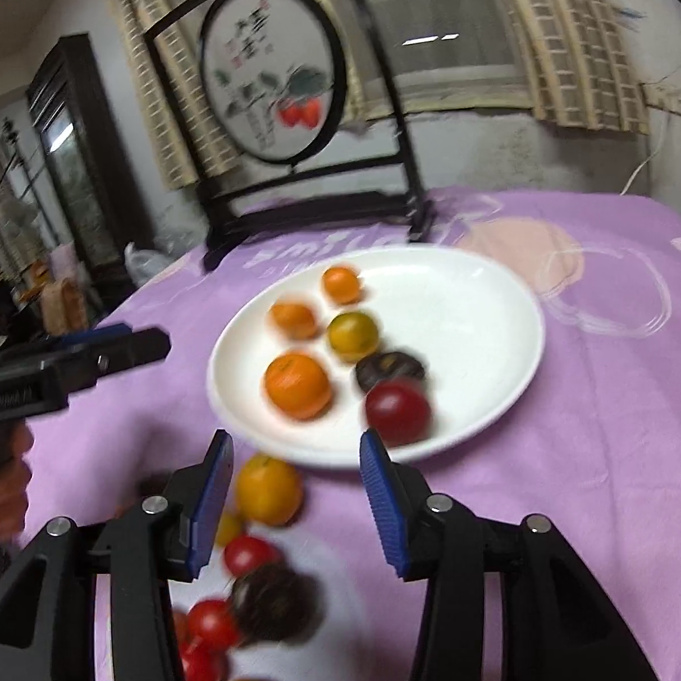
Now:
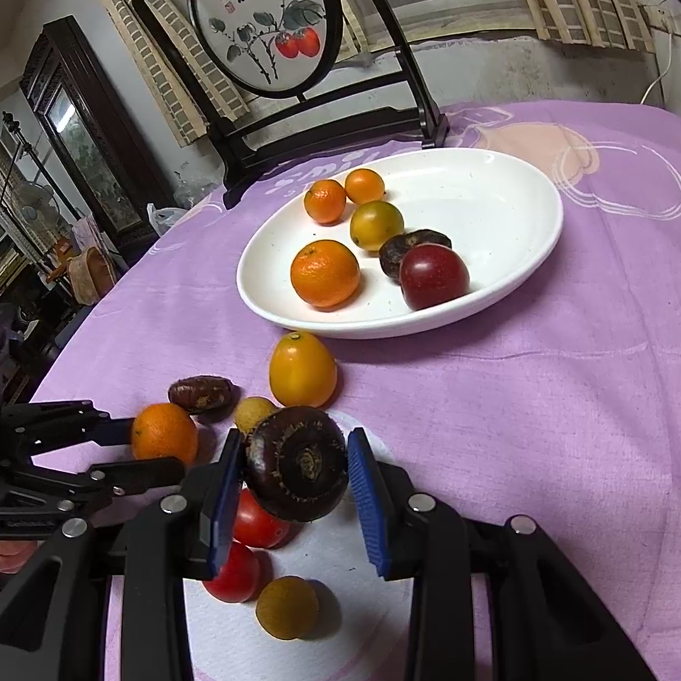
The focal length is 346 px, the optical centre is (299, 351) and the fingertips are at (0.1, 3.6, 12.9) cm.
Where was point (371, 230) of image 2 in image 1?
[347, 343]
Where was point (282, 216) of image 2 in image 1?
[258, 306]
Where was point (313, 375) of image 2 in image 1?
[279, 501]
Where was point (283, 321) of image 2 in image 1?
[252, 435]
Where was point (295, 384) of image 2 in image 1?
[260, 506]
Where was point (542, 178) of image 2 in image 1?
[525, 300]
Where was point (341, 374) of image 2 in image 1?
[305, 495]
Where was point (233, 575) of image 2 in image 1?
[198, 672]
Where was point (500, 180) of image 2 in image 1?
[484, 294]
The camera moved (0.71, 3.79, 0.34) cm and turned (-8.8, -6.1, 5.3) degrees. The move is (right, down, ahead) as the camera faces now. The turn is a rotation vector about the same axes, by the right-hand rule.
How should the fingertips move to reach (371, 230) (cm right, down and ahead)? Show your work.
Match in image 1: (347, 343)
Lens distortion: too large to triangulate
Estimated depth ≈ 23.1 cm
Right of the camera ≈ 5.1 cm
Down from the camera ≈ -8.5 cm
Offset = (right, down, depth) - fingertips = (5.1, -8.5, 23.1) - (0.1, 3.6, 12.9) = (5.0, -12.1, 10.2) cm
Between the fingers? no
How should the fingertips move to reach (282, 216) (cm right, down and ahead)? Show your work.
Match in image 1: (258, 306)
Lens distortion: too large to triangulate
Estimated depth ≈ 32.1 cm
Right of the camera ≈ -1.7 cm
Down from the camera ≈ -13.2 cm
Offset = (right, down, depth) - fingertips = (-1.7, -13.2, 32.1) - (0.1, 3.6, 12.9) = (-1.8, -16.8, 19.2) cm
Between the fingers? no
